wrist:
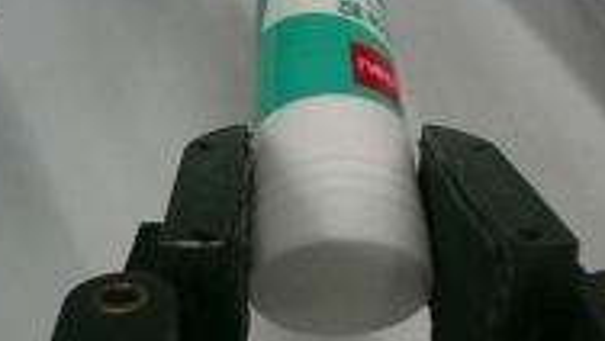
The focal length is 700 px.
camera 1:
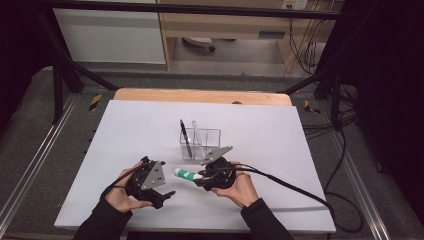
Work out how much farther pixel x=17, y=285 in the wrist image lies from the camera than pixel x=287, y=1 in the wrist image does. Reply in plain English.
I'd say 3.0 in.
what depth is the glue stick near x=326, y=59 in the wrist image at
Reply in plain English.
I'd estimate 3.7 in.
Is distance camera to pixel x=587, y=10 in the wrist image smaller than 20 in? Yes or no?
Yes
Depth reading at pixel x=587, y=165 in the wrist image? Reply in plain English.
Roughly 7.1 in from the viewpoint.
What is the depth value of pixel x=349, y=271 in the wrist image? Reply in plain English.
I'd say 3.1 in.
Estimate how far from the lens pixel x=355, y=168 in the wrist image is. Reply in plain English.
Approximately 3.2 in.
